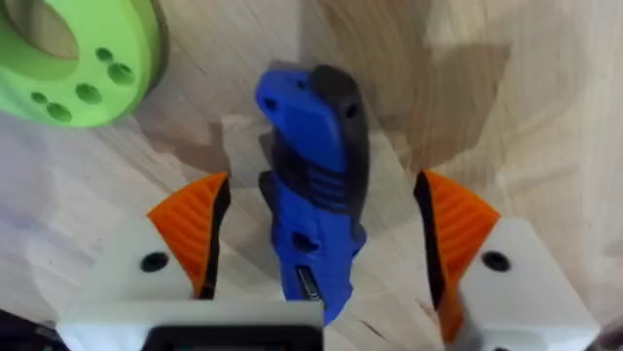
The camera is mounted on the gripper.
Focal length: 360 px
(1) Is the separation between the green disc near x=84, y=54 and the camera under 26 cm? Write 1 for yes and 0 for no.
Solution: 1
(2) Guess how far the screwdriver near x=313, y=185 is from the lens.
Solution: Roughly 16.2 cm.
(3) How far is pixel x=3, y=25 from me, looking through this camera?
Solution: Approximately 14.6 cm.
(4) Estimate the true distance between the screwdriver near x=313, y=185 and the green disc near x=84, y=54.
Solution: Close to 10.7 cm.
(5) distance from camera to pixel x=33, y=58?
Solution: Somewhere near 15.3 cm.
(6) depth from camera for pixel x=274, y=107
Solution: About 14.9 cm.
